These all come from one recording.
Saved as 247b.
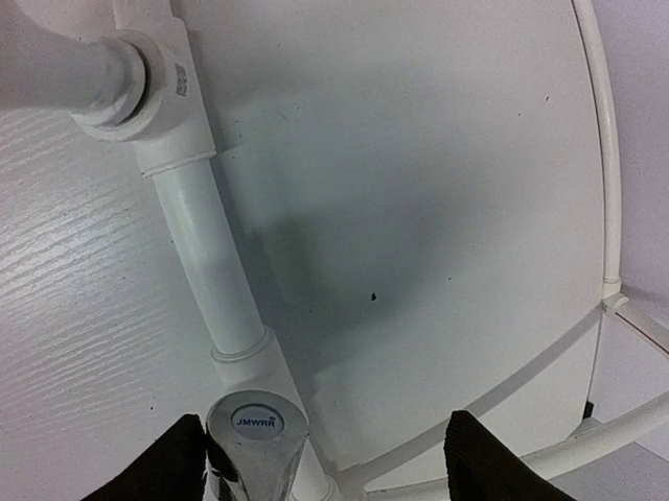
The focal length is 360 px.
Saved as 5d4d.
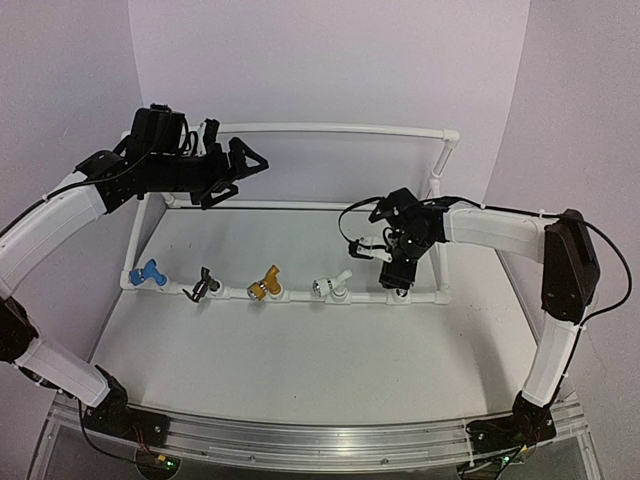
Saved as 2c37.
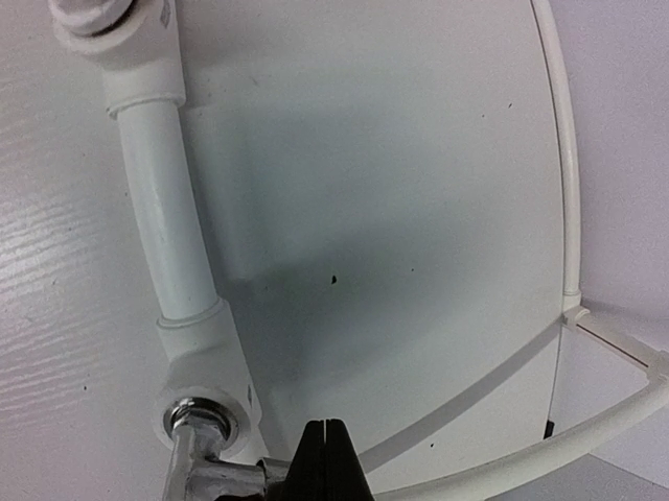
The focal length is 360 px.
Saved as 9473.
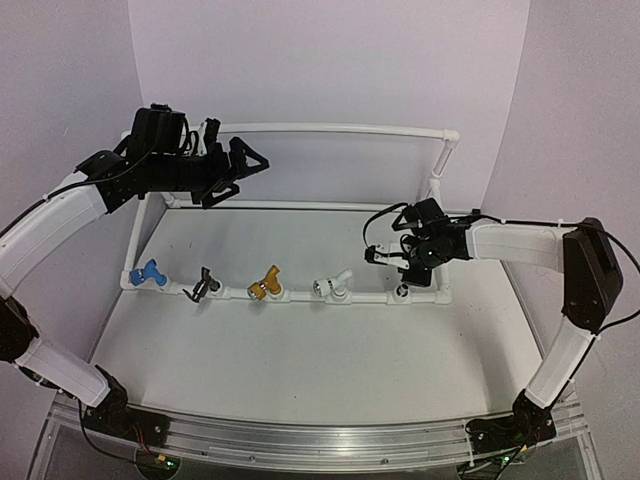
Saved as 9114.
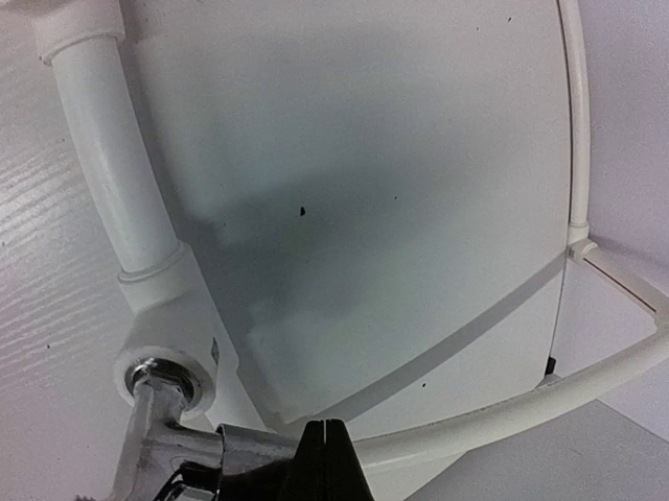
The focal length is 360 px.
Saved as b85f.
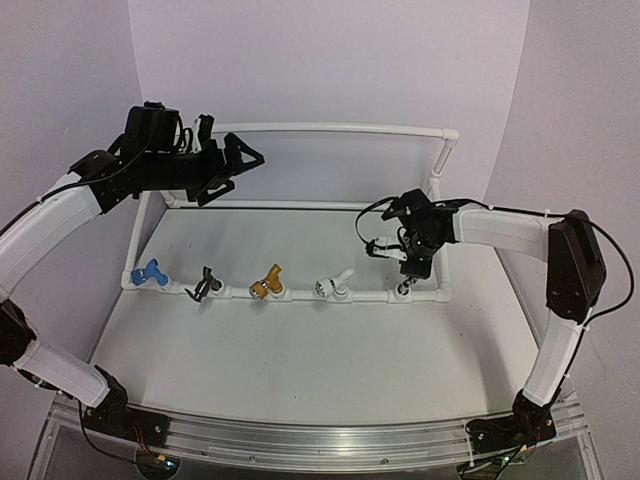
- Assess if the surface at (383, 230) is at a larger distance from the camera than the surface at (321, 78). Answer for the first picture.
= yes
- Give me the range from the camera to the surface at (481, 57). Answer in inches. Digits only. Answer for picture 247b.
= 8
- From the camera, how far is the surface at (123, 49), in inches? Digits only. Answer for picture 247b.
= 3
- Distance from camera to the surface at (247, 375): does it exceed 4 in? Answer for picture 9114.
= yes
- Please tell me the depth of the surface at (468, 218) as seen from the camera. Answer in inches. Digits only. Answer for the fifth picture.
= 10
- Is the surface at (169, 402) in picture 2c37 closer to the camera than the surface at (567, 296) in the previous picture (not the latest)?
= yes
